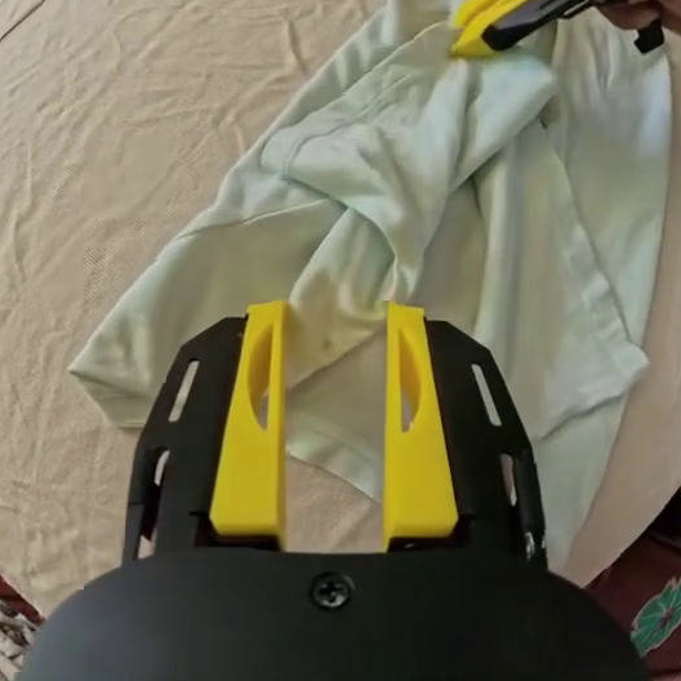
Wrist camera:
Could you work out the distance between the spot at (611, 52) and the spot at (360, 256) in cm? Digits only. Answer: 34.6
Identify whichever of the spot at (154, 121) and the spot at (611, 52) lies farther from the camera. Answer: spot at (611, 52)
Give me the depth of the spot at (43, 209). Report lengths in cm. Digits only. Answer: 18.2
what is distance between the spot at (280, 261) and the spot at (43, 209)
Report lengths in cm. Digits only. Answer: 17.2
